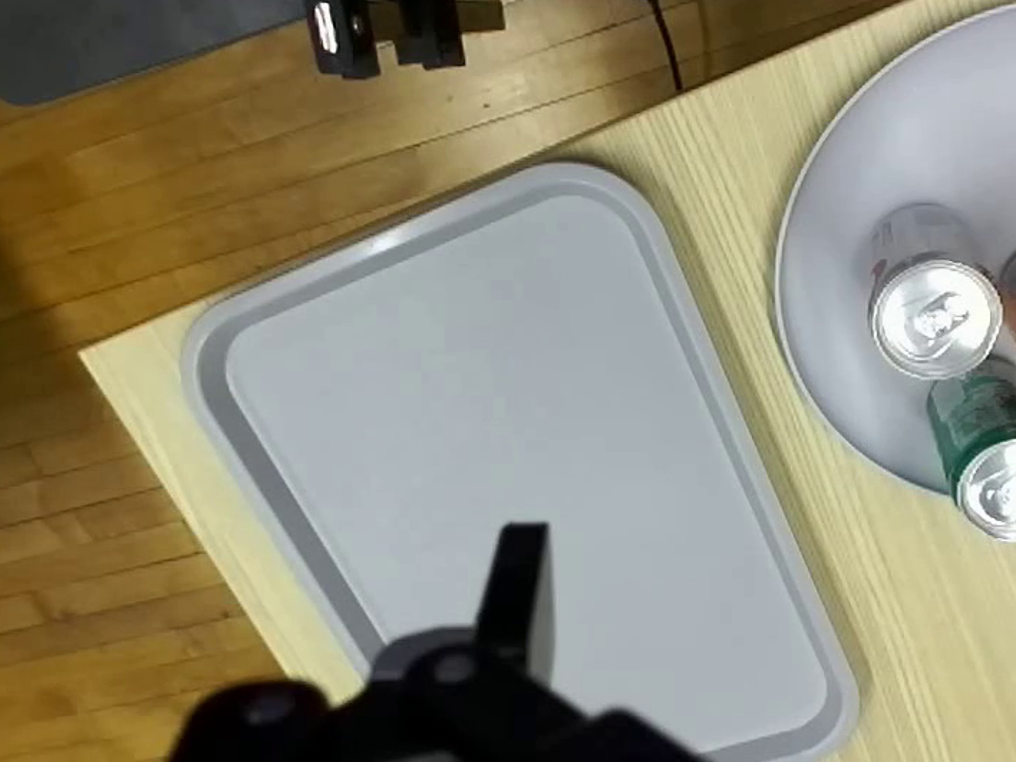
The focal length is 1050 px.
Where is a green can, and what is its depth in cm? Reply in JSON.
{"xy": [1008, 464], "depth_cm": 48.3}
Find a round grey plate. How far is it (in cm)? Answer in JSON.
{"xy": [976, 127], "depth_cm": 51.8}
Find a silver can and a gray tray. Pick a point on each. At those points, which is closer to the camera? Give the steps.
Silver can: pixel (937, 313), depth ≈ 45.7 cm
Gray tray: pixel (459, 382), depth ≈ 61.1 cm
Compare the depths: 45.7 < 61.1
Closer: silver can
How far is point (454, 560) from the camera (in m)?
0.664
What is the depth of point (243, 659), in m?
1.669
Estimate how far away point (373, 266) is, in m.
0.582
